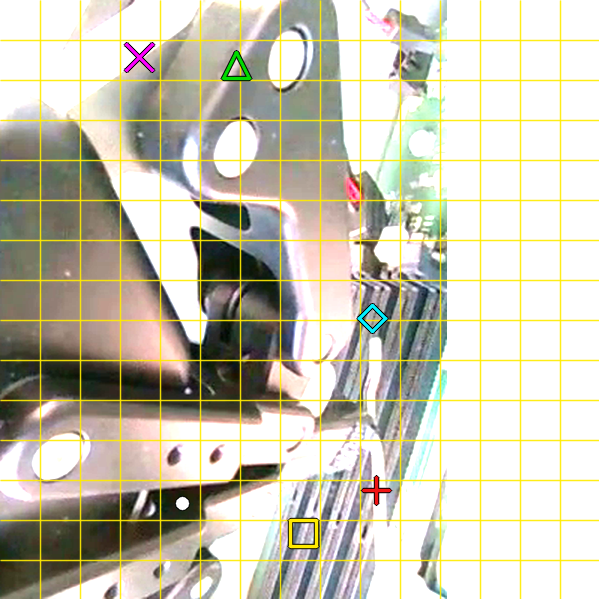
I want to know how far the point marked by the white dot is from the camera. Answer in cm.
10.9 centimetres
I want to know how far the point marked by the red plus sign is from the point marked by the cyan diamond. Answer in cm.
4.9 centimetres
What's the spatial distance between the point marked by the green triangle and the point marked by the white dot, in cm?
7.4 centimetres
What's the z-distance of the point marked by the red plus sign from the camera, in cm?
15.1 centimetres
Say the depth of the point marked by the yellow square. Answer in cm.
16.7 centimetres
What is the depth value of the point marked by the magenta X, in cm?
8.0 centimetres
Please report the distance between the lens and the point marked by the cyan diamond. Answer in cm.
17.2 centimetres
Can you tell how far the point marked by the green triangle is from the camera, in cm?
7.9 centimetres
